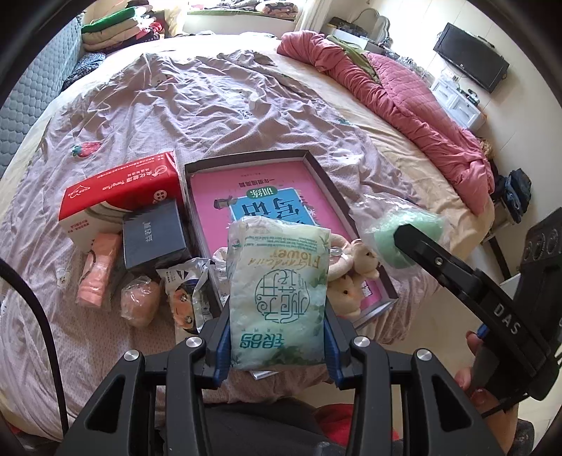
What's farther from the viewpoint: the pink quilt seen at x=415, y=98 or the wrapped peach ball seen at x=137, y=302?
the pink quilt

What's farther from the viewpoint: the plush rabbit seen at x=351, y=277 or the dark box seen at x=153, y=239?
the plush rabbit

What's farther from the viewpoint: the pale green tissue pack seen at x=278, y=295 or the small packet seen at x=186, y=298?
the small packet

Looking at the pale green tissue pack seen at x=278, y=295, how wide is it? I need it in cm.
4.5 cm

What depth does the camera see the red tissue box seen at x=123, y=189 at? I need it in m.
0.195 m

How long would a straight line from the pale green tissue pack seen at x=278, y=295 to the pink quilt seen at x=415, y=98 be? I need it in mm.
969 mm

